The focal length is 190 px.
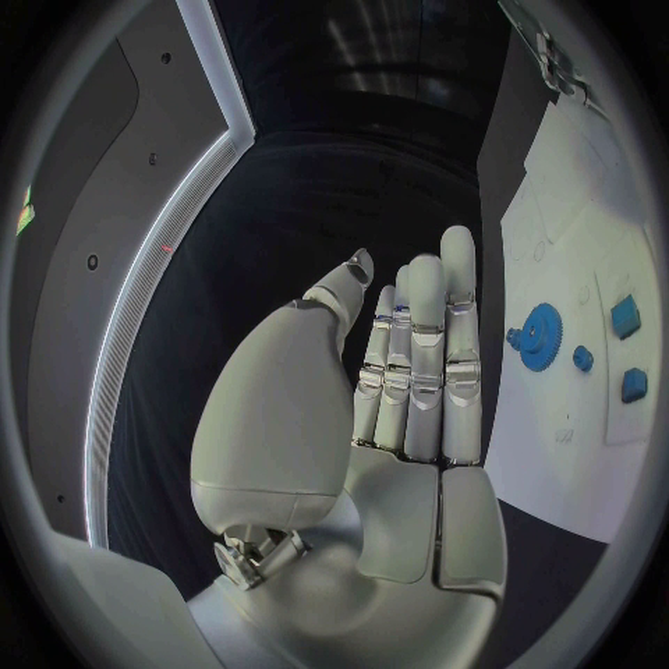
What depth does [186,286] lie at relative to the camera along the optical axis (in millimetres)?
798

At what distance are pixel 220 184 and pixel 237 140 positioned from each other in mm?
351

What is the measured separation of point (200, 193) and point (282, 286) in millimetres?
979

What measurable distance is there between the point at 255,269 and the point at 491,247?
0.79 meters

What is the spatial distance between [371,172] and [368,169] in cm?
2.5

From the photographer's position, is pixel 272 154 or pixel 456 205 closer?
pixel 456 205

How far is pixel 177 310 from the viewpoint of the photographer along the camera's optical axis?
76.4 cm

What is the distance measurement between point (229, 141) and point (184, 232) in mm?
650

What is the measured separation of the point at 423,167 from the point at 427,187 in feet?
0.44

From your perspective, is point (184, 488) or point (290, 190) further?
point (290, 190)

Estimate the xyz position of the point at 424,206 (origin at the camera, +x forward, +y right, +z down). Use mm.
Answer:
(663, 361, -426)

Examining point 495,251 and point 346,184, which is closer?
point 495,251

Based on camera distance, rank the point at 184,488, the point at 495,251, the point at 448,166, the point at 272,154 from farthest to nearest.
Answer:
the point at 272,154 → the point at 448,166 → the point at 184,488 → the point at 495,251

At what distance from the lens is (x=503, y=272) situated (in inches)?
9.37

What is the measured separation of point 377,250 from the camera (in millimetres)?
646

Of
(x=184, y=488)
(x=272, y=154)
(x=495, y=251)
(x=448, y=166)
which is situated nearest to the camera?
(x=495, y=251)

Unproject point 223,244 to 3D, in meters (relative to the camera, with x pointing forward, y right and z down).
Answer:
(0.821, -0.574, -0.372)

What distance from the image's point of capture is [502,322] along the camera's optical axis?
0.22 meters

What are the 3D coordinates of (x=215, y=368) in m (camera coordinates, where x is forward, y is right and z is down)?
(0.642, -0.469, 0.102)

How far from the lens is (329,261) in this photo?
671 millimetres

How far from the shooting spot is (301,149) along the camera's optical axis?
3.087ft

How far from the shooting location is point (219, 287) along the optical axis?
0.74 m

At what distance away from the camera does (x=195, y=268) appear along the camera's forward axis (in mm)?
819
